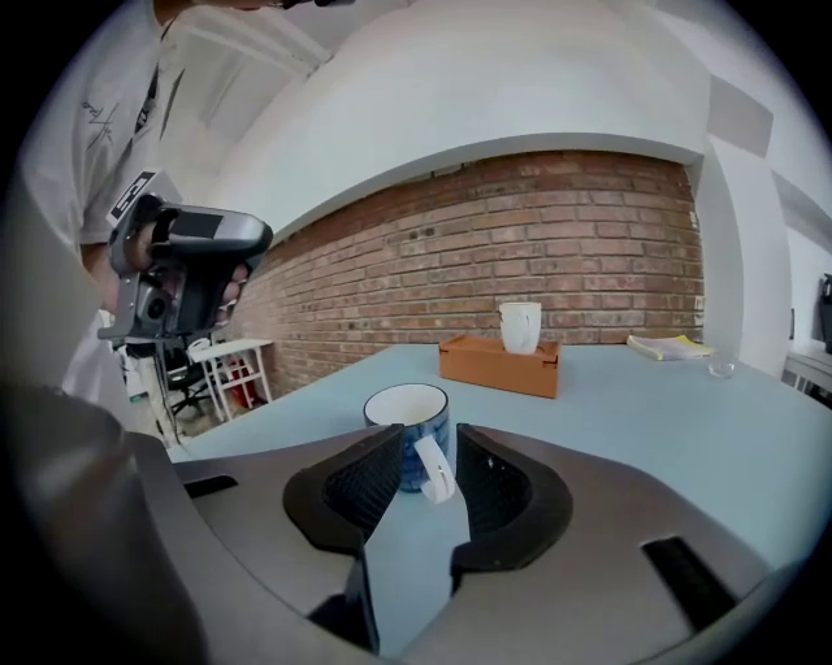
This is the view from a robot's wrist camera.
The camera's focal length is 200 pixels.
More than 28 mm wide: is that true of the white cup at (518, 317)?
=> Yes.
What depth would a depth sensor at the camera report for the brown box at (481, 361)?
=> ~363 mm.
